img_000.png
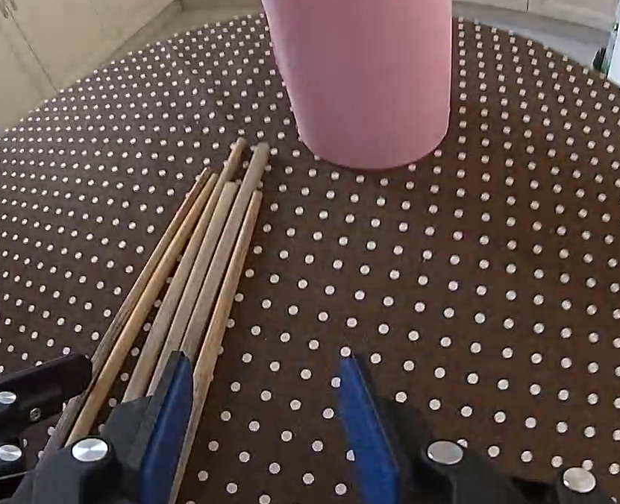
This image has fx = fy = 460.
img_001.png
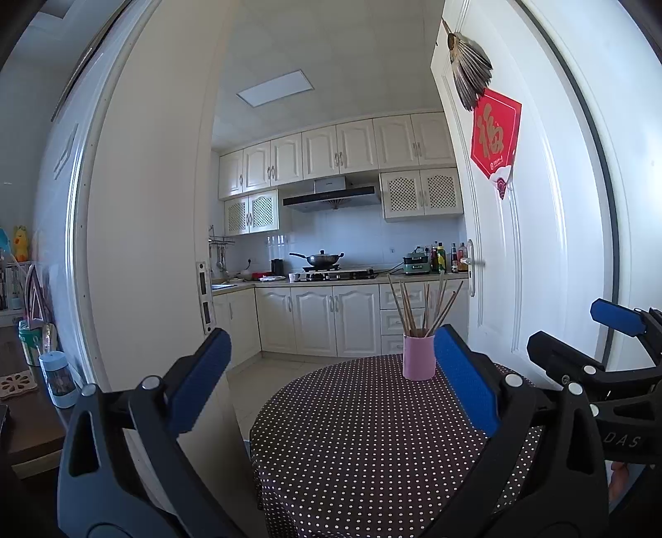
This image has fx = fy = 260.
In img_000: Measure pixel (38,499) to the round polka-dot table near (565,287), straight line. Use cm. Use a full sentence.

Pixel (38,499) and the round polka-dot table near (565,287) are 18.1 centimetres apart.

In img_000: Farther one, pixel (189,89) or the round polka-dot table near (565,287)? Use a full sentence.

Of the two, pixel (189,89) and the round polka-dot table near (565,287), the farther is pixel (189,89).

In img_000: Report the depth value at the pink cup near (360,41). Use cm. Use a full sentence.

The pink cup near (360,41) appears at a camera distance of 15.8 centimetres.

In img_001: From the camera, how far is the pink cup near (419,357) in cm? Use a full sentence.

The camera depth at the pink cup near (419,357) is 50.0 centimetres.

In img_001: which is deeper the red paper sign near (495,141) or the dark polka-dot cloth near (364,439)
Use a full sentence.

Looking at the red paper sign near (495,141) and the dark polka-dot cloth near (364,439), the one further back is the red paper sign.

